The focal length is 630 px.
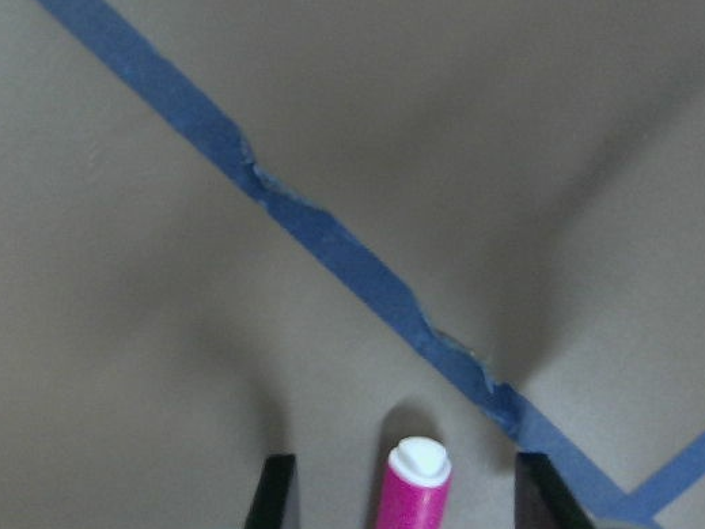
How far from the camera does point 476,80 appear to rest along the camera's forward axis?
0.14m

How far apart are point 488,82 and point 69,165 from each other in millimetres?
95

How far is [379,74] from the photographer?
0.444 ft

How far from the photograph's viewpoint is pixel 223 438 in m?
0.16

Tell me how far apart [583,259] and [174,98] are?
99mm

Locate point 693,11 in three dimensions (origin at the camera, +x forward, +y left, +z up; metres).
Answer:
(0.130, -0.072, 0.054)

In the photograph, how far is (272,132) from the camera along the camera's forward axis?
13.9 centimetres

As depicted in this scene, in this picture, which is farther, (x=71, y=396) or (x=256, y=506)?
(x=71, y=396)

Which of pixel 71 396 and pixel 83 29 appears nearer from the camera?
pixel 83 29

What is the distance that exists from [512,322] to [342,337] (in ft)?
0.13

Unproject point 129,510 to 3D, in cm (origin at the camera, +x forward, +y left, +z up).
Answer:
(16.6, 5.8, -6.4)

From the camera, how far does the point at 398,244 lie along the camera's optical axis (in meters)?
0.14

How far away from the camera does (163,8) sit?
133 millimetres

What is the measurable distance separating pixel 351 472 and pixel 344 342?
3.6cm

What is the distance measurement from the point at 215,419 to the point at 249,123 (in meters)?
0.07

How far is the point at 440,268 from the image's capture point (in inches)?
5.78

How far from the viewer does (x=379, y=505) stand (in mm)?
164

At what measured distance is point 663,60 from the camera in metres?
0.13

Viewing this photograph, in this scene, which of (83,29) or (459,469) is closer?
(83,29)

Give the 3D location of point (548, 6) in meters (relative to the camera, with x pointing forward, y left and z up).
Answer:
(0.131, -0.041, 0.054)

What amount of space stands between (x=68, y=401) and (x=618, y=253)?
0.14 metres
